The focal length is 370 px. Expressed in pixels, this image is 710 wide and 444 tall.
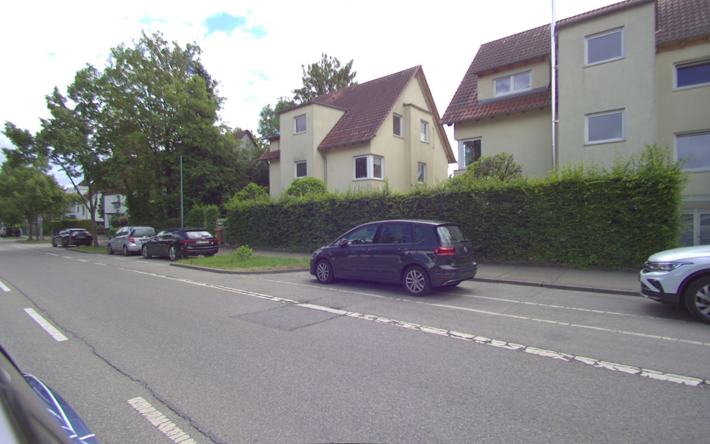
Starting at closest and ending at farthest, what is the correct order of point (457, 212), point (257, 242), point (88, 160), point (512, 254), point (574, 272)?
point (574, 272), point (512, 254), point (457, 212), point (257, 242), point (88, 160)

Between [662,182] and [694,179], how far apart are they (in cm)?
65

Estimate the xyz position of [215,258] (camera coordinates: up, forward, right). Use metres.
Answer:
(-1.52, 15.10, -5.51)

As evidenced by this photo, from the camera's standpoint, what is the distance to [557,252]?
10513 millimetres

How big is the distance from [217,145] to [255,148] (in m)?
4.69

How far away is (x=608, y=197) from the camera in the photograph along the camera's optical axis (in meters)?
9.77

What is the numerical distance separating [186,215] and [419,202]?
19.6 meters

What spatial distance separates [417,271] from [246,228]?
47.8 ft

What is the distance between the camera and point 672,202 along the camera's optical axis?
8.87 meters

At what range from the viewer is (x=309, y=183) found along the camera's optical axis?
61.6 feet

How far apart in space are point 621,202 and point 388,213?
284 inches

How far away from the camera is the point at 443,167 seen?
2805 centimetres

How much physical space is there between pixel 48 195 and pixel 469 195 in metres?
45.4

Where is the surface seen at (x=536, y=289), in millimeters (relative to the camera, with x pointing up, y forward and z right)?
(-1484, 8222, 4172)

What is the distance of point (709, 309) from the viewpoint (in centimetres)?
522

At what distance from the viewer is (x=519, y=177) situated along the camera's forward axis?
41.9 ft

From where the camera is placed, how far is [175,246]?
15.9 m

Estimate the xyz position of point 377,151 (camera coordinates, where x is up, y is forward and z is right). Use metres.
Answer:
(3.91, 21.34, 1.64)

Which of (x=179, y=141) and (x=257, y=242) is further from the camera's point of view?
(x=179, y=141)

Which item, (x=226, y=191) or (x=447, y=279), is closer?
(x=447, y=279)

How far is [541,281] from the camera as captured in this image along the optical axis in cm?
874

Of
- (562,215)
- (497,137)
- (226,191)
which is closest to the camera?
(562,215)

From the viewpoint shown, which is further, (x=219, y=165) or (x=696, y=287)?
(x=219, y=165)
